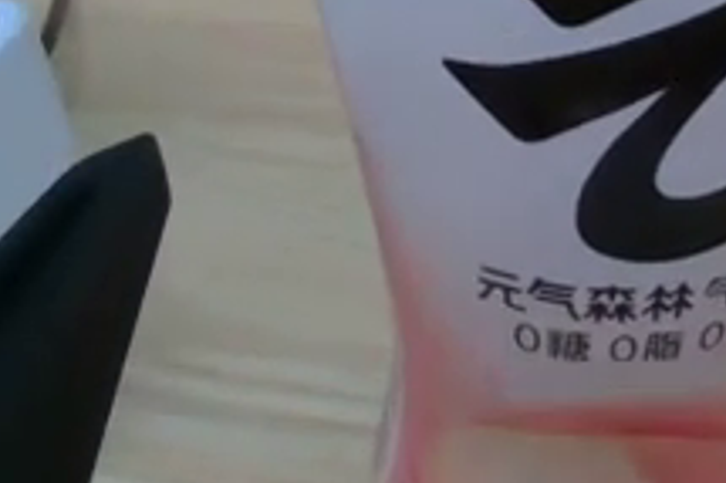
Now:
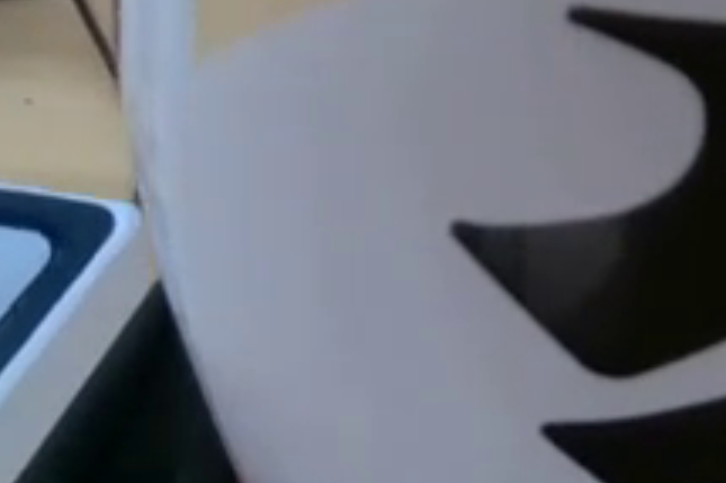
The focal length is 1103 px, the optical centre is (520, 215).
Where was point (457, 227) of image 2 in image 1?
moved
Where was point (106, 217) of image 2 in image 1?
out of view
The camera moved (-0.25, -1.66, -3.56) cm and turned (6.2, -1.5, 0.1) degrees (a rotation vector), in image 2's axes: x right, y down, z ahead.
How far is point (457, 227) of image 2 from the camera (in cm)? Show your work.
Match in image 1: it moved, so can't triangulate
Depth ≈ 6.1 cm
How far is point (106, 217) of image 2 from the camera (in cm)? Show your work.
Match in image 1: out of view, so can't triangulate
Depth ≈ 26.4 cm
